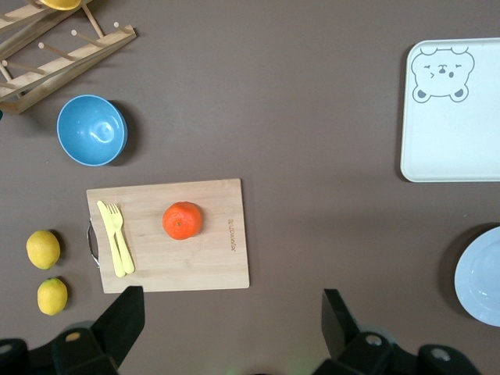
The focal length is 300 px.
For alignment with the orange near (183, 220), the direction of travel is left.
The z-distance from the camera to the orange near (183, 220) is 577 millimeters.
